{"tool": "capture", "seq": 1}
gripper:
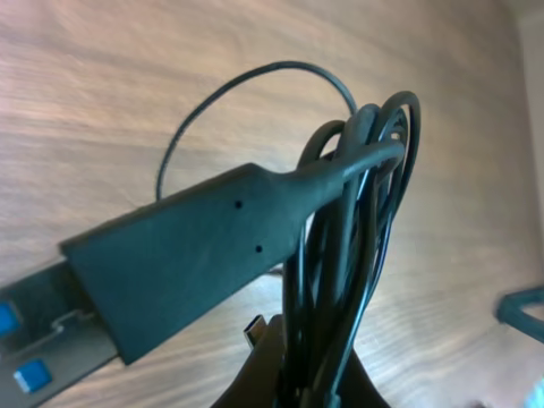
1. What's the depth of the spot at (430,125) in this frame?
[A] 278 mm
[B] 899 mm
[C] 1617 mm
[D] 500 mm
[D]
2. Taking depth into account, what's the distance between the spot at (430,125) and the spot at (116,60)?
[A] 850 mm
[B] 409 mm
[B]
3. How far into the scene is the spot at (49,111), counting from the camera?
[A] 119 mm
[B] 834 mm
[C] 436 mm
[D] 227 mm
[D]
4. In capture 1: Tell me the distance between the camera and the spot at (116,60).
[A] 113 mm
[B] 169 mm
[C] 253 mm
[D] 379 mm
[C]
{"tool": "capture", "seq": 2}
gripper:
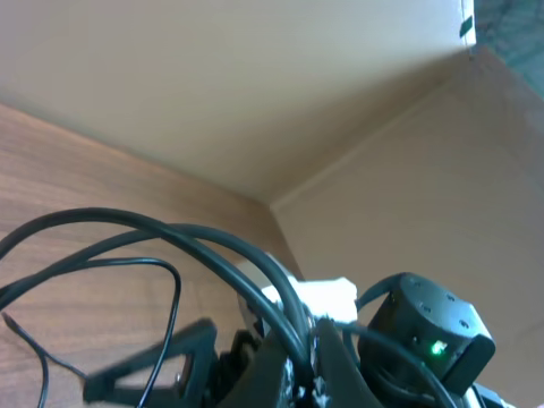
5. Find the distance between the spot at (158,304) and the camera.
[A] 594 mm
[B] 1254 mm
[A]
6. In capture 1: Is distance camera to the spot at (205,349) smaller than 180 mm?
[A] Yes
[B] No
[B]
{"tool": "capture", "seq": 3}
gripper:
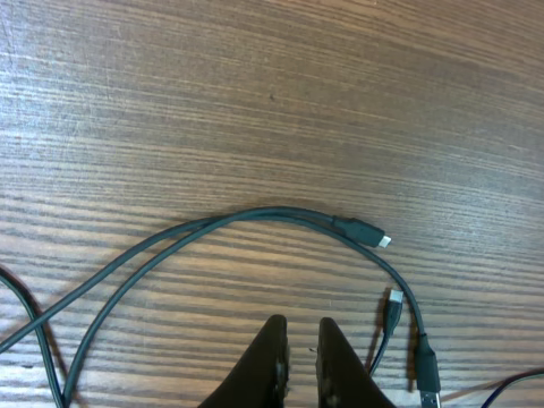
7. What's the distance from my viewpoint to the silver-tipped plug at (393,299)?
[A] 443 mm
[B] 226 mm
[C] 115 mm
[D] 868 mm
[B]
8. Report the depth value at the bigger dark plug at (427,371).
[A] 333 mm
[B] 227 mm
[B]
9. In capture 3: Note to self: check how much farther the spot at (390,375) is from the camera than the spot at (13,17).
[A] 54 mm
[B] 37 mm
[A]
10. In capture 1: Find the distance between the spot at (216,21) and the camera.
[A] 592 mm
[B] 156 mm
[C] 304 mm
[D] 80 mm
[C]
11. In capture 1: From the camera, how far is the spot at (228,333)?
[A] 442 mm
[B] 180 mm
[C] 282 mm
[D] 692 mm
[C]
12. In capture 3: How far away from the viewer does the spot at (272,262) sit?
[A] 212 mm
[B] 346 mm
[A]
